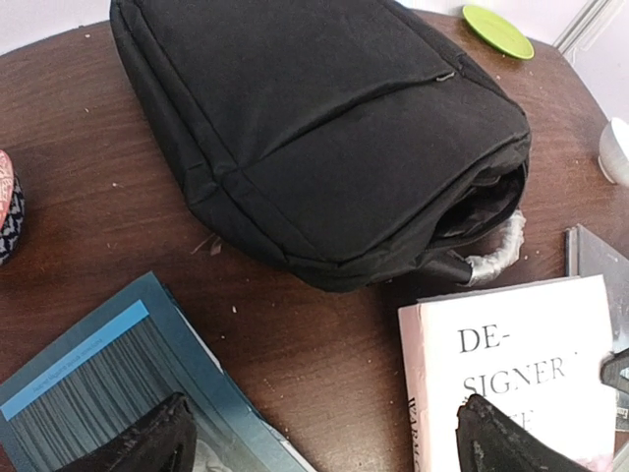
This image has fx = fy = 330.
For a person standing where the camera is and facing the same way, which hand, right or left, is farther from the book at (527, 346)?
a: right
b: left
b
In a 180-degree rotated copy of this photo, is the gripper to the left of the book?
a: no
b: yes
a
